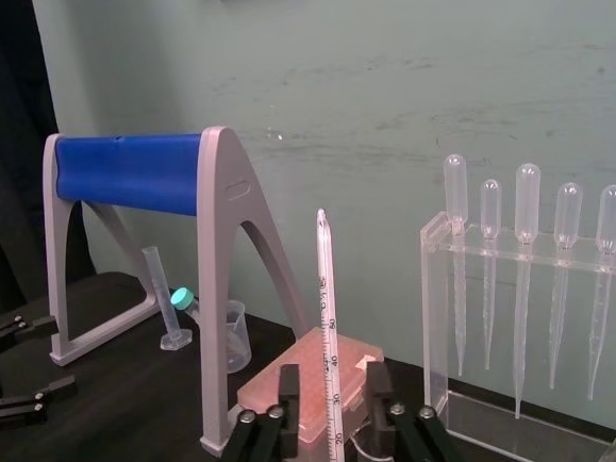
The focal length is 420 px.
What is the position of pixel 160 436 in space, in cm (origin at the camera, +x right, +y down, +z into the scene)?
(-14.3, 20.0, 40.3)

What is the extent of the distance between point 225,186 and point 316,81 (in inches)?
16.75

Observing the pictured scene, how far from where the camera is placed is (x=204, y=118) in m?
0.891

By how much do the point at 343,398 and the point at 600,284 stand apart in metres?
0.209

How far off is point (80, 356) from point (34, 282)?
0.411m

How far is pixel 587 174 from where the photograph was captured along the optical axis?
0.512 m

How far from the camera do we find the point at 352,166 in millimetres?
714

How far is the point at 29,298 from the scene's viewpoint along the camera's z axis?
0.862m

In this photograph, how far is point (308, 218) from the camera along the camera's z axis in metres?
0.817

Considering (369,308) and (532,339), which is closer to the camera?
(532,339)

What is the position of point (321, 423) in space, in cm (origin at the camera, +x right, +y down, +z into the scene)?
(1.1, 15.2, 32.9)

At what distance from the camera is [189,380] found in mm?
476

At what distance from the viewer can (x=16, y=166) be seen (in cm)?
79.3

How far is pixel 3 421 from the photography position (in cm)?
31.8

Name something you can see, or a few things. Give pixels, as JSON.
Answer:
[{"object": "thermometer", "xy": [330, 322]}]

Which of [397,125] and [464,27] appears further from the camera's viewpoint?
[397,125]

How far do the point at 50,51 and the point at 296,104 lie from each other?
2.841 ft

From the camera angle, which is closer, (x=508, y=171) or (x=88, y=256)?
(x=508, y=171)
